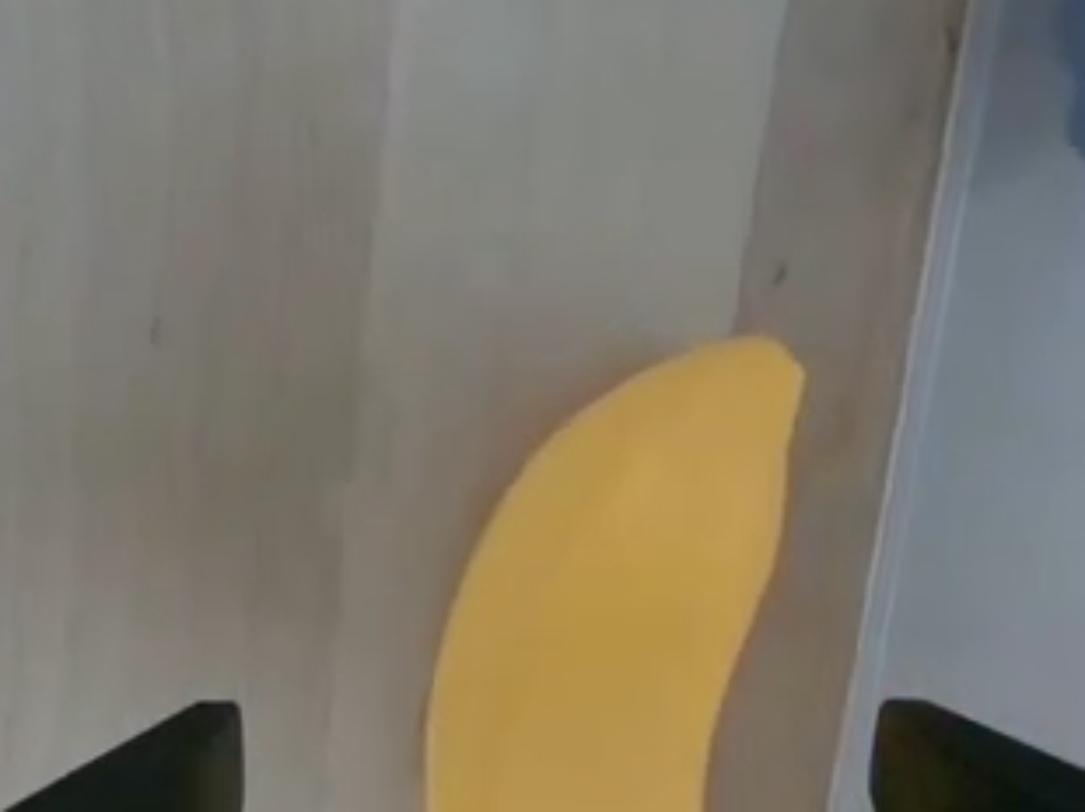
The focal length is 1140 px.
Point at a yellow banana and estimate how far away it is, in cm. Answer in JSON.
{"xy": [624, 554], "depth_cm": 12.2}
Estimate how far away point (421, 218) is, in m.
0.136
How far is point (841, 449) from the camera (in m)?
0.151
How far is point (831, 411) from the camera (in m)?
0.149
